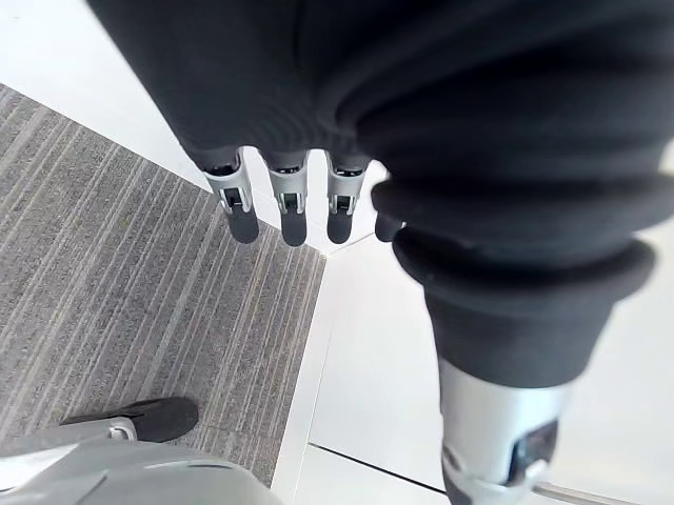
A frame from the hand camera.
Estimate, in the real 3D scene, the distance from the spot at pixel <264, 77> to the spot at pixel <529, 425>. 9.2 cm.
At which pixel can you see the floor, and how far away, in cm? <126, 316>, 57.8 cm
